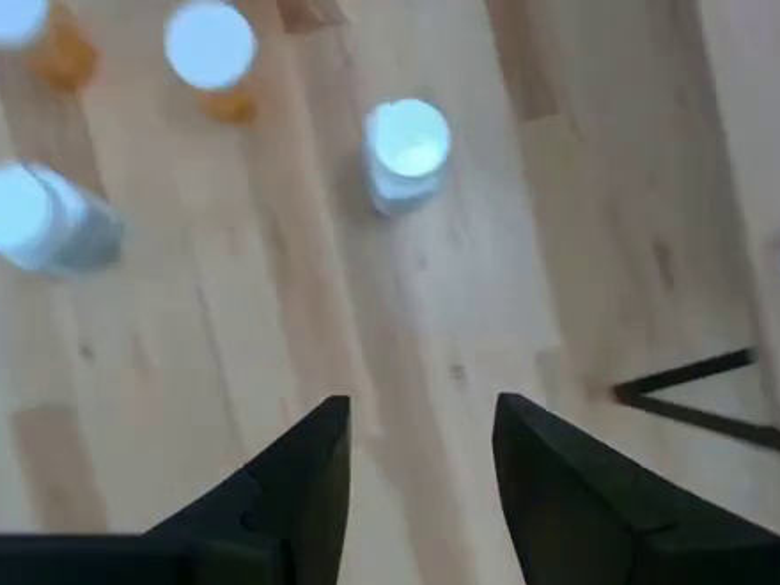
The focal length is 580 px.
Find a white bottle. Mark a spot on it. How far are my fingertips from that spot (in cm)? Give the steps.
Where the fingertips would meet: at (420, 424), depth: about 10.9 cm
White bottle: at (48, 224), depth: about 27.5 cm
Ahead = object depth - fingertip depth = 27.5 - 10.9 = 16.6 cm
Right of the fingertips: about -16.1 cm
Down from the fingertips: about -6.7 cm
Total distance = sqrt(ahead^2 + right^2 + down^2) = sqrt(16.6^2 + (-16.1)^2 + (-6.7)^2) = 24.1 cm
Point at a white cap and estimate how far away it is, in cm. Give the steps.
Position in the image: (210, 36)
Opposite edges: (165, 45), (256, 45)
Span in pixels = 256 - 165 = 91 px
Physical span: about 4.5 cm
Distance from the camera = focal length * physical span / span in pixels = 580 * 4.5 / 91 = 28.7 cm
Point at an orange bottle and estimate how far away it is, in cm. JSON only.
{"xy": [29, 27], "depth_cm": 28.0}
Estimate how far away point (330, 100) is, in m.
0.363
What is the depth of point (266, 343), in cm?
36.5
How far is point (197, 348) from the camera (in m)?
0.361
